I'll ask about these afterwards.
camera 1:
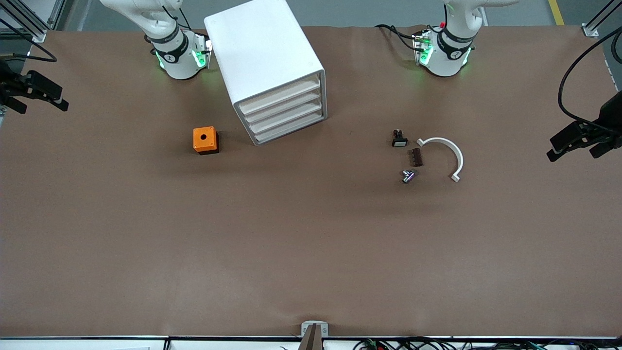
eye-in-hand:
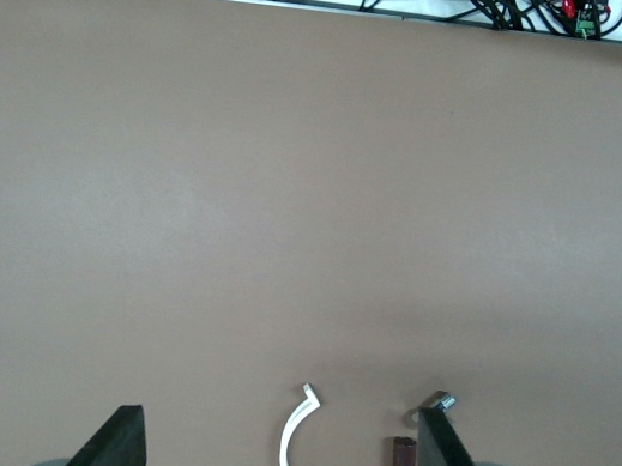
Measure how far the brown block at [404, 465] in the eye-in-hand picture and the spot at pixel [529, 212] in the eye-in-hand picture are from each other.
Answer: They're about 366 mm apart.
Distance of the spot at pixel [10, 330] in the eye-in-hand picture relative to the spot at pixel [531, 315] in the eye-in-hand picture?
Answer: It comes to 678 mm.
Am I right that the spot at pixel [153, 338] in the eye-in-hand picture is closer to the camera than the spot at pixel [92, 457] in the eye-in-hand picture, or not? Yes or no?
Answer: no
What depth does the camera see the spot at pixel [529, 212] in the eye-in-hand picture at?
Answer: Approximately 617 mm.
